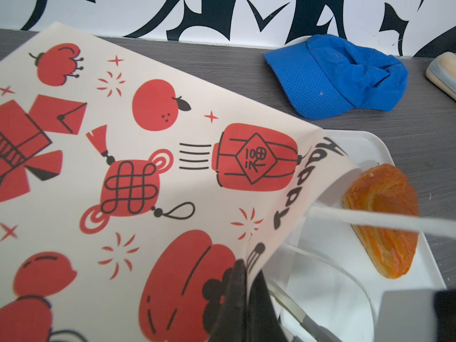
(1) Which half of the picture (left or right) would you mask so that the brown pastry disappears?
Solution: Right
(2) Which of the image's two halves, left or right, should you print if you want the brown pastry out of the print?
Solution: Left
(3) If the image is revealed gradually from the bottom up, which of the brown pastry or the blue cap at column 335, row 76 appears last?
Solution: The blue cap
